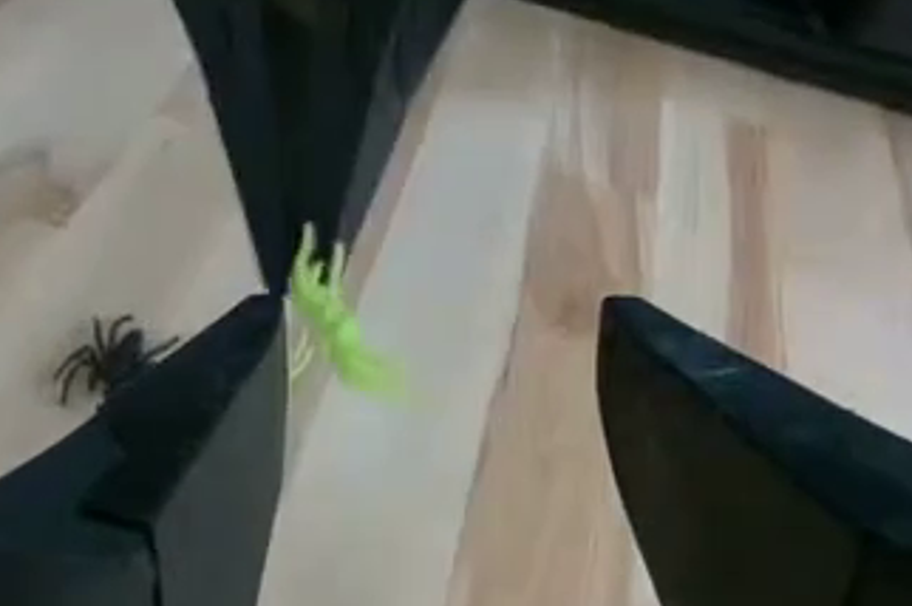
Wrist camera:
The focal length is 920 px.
(1) My fingers need to get to the small black spider. Left or right, up or down, forward or back, by how much each?
Solution: 79 mm left; 69 mm down; 115 mm forward
